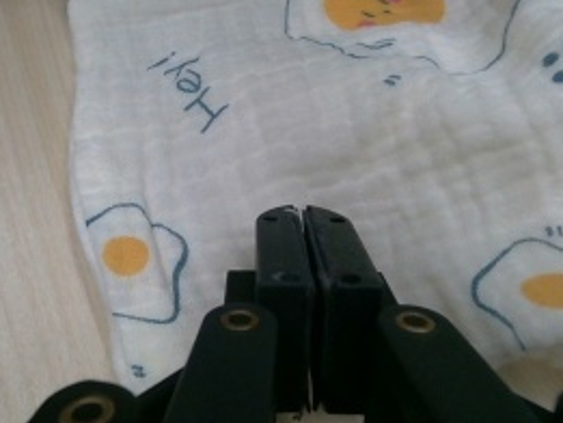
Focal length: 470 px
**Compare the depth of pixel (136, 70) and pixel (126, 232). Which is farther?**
Pixel (136, 70)

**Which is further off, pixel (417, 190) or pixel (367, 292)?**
Pixel (417, 190)

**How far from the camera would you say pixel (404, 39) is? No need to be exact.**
Roughly 155 millimeters

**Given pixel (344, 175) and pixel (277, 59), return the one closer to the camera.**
Pixel (344, 175)

